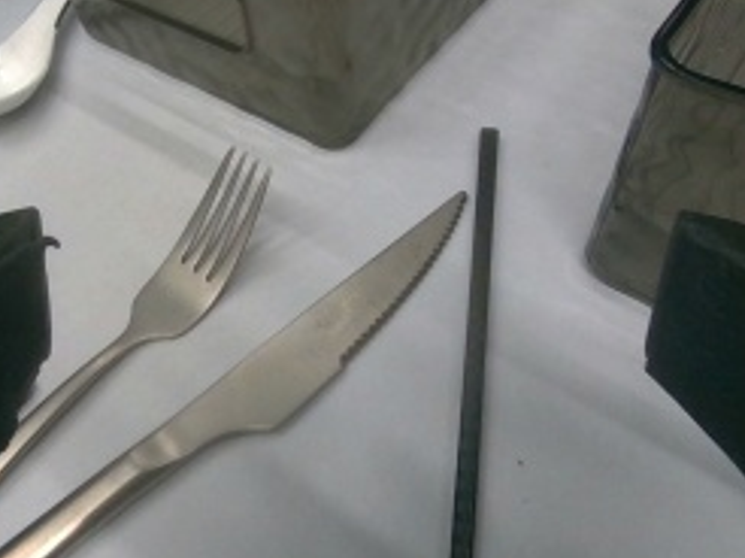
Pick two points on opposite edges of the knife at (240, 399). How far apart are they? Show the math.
True span ≈ 1.9 cm
Edge pixels: (223, 378), (264, 430)
Span in pixels = √((264 - 223)² + (430 - 378)²) = 66 px
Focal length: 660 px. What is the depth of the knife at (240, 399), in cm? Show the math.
Depth = focal length · true span / span in pixels = 660 · 1.9 / 66 = 19.0 cm
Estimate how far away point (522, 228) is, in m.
0.20
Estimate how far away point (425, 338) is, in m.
0.19
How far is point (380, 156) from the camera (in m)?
0.23
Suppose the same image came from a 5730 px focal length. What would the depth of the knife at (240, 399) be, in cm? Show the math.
Depth = focal length · true span / span in pixels = 5730 · 1.9 / 66 = 165.0 cm
